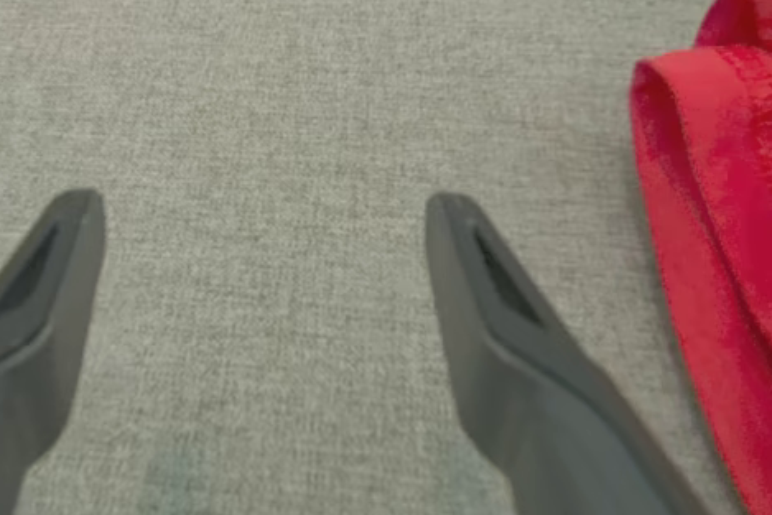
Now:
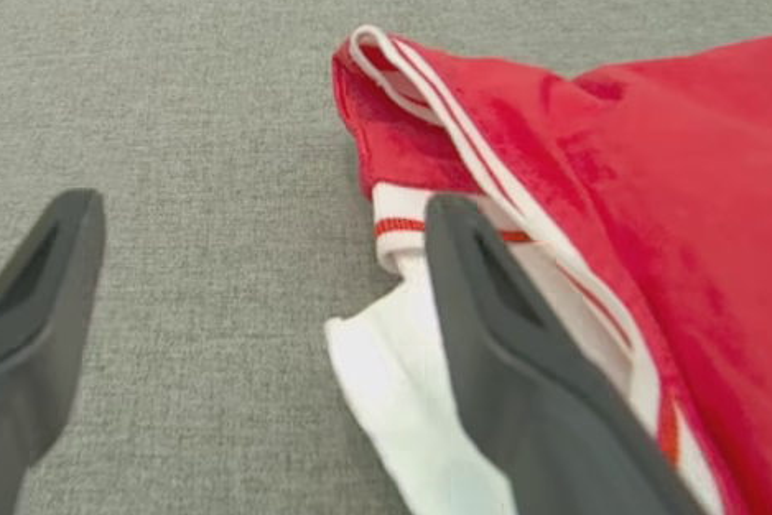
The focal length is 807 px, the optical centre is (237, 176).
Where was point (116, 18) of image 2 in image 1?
out of view
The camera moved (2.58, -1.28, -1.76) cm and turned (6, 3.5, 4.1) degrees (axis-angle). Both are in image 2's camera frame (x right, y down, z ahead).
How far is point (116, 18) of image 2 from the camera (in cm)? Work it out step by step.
Match in image 1: out of view, so can't triangulate
Estimated depth ~ 29.9 cm
